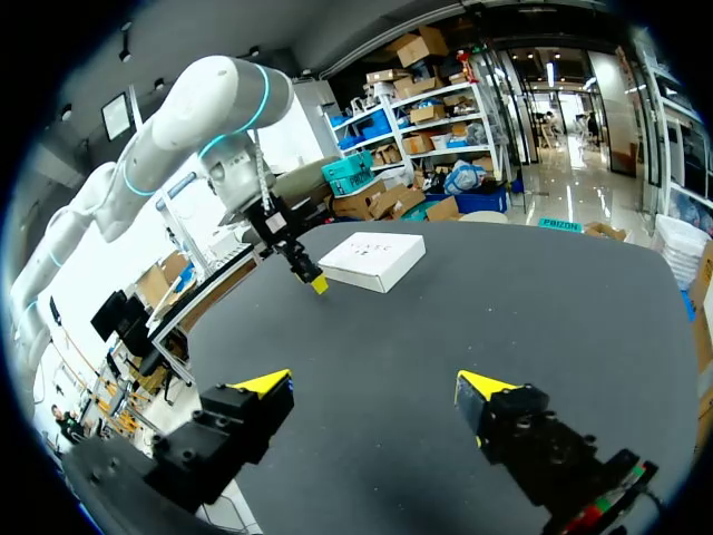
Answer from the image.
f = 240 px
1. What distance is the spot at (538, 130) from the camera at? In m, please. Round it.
3.59 metres
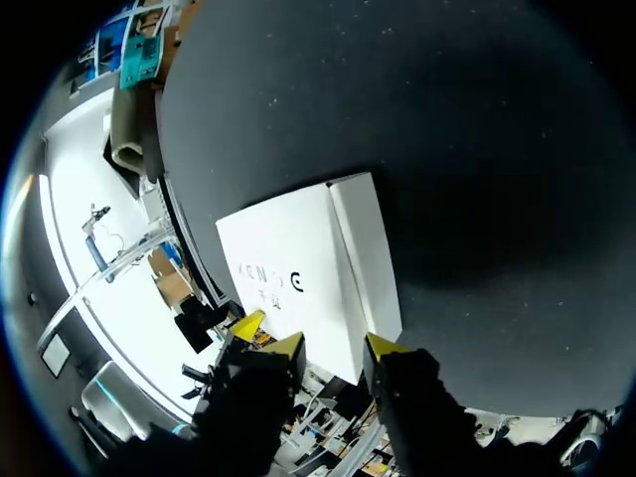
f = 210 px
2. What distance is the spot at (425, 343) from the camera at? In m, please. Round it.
0.17 metres
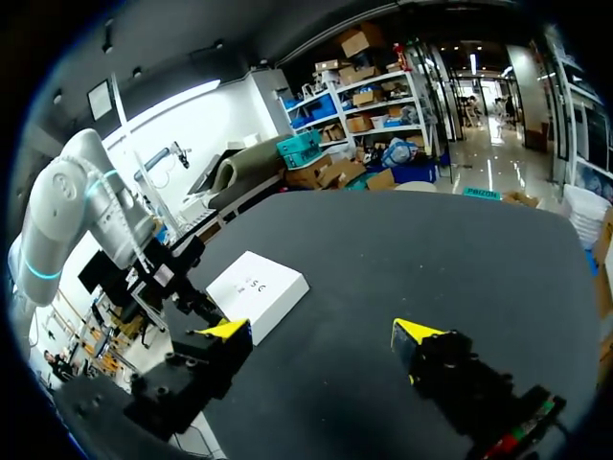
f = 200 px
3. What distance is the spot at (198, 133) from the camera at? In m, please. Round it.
2.49 metres
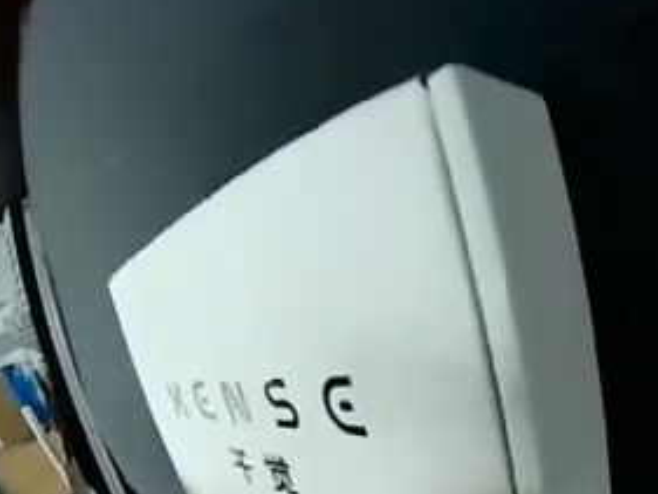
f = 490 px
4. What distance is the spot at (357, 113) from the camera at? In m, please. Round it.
0.09 metres
